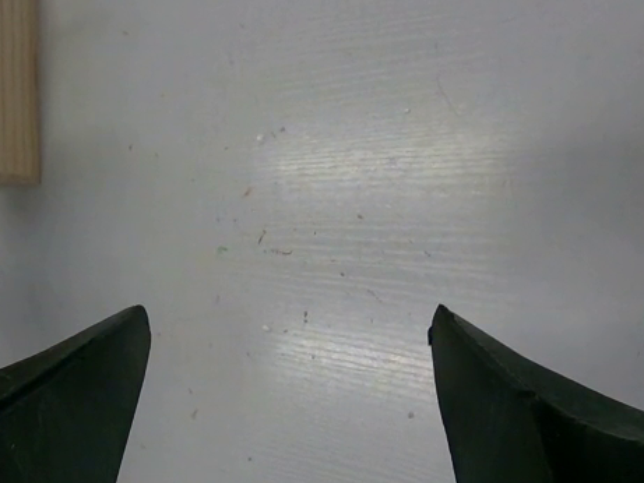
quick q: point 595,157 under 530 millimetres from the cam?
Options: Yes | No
Yes
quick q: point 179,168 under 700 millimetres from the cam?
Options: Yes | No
Yes
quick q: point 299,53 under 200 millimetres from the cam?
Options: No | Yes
No
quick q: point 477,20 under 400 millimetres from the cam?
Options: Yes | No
Yes
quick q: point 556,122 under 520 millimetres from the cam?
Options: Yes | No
Yes
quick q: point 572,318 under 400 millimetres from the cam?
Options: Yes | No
Yes
